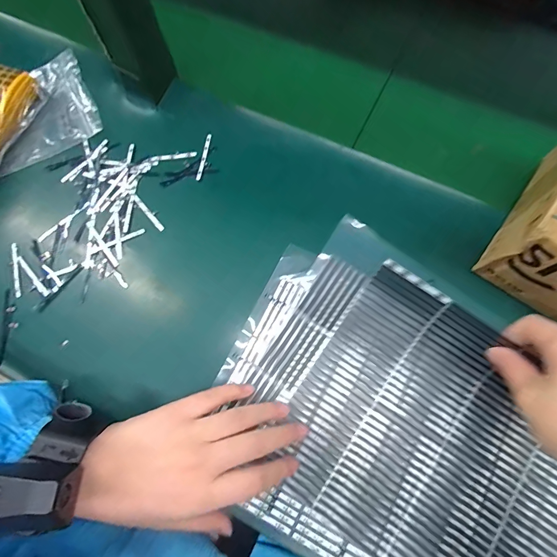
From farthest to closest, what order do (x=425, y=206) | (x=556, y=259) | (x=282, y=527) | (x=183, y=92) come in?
1. (x=183, y=92)
2. (x=425, y=206)
3. (x=282, y=527)
4. (x=556, y=259)

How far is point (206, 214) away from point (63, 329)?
0.18 meters

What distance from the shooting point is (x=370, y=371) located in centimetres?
31.4

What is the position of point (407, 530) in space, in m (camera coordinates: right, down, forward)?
(0.101, 0.197, 0.277)

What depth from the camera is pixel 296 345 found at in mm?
321

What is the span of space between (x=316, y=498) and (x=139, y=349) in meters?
0.20

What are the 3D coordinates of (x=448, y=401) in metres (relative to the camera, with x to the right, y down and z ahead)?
(0.147, 0.106, 0.304)

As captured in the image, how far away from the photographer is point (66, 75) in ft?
1.37

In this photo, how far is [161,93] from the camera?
411 mm

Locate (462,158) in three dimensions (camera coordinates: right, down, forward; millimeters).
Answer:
(206, -134, 395)

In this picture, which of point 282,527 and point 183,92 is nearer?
point 282,527

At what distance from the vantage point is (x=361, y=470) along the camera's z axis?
29.1cm

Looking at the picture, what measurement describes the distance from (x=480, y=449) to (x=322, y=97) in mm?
406

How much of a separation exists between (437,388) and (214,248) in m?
0.24

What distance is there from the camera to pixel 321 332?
322mm

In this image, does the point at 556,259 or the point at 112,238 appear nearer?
the point at 556,259

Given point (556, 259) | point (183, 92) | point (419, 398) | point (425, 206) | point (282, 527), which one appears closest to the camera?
point (556, 259)

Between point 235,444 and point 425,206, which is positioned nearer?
point 235,444

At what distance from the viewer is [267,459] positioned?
0.28m

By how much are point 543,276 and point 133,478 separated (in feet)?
1.10

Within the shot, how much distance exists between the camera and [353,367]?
0.32 meters

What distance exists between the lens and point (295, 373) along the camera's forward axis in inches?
12.37

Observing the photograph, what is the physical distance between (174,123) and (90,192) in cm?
12.1
